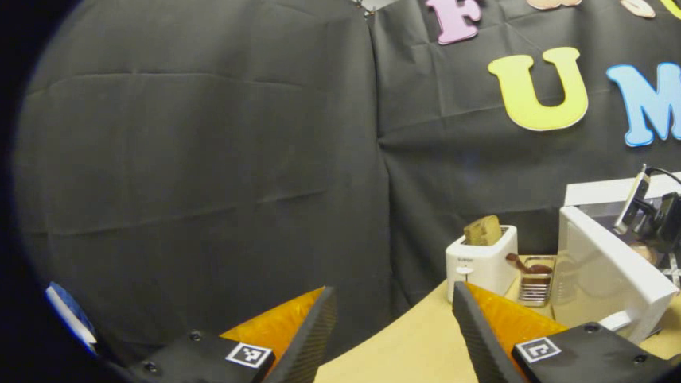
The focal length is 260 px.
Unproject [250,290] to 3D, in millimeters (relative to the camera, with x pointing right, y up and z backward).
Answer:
(-272, -322, -654)

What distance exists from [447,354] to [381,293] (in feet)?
1.95

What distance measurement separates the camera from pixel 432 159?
2.919ft

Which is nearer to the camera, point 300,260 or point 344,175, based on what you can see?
point 300,260

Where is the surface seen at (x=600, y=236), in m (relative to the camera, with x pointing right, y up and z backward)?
(0.311, -0.074, -0.184)

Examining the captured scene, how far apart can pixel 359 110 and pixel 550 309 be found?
0.98 m

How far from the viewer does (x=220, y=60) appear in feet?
2.05

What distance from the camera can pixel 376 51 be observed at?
1046 millimetres

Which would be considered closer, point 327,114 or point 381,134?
point 327,114

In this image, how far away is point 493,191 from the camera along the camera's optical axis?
75.2 centimetres

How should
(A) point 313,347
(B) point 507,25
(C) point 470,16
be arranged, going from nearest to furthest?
(A) point 313,347
(B) point 507,25
(C) point 470,16

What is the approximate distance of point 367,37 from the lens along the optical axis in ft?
3.43

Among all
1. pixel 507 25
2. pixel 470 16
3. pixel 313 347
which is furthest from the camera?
pixel 470 16

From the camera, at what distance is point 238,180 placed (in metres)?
0.67

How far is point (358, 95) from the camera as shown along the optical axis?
95.4 cm

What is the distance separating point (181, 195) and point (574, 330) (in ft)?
2.36

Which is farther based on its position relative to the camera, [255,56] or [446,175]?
[446,175]

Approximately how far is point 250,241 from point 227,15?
0.85m

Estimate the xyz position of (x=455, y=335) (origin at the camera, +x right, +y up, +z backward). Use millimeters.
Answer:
(216, -349, -409)

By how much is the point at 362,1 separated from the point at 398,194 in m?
1.35

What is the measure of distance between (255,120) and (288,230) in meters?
0.38

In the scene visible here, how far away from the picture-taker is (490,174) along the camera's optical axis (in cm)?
75.4

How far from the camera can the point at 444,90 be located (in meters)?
0.84
